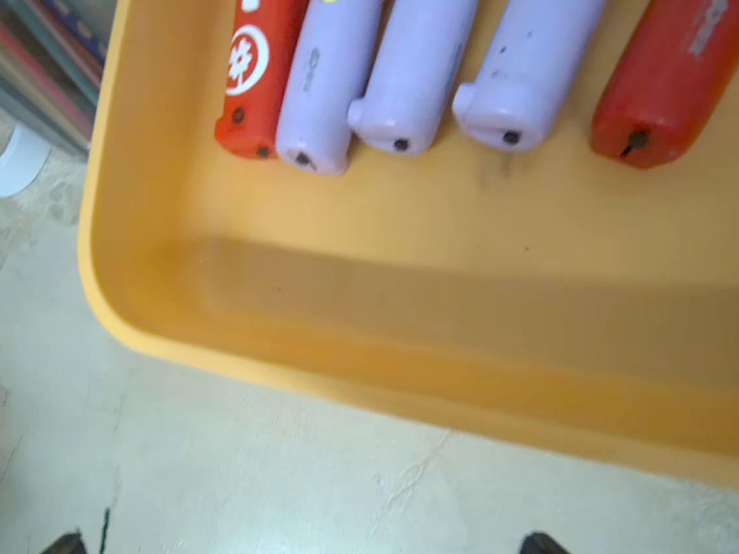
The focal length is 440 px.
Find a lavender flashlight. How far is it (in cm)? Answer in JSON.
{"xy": [397, 114], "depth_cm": 19.4}
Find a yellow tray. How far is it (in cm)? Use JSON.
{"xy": [690, 319], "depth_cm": 17.8}
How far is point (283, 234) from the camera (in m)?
0.24
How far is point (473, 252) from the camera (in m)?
0.21
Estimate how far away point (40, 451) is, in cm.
29.2
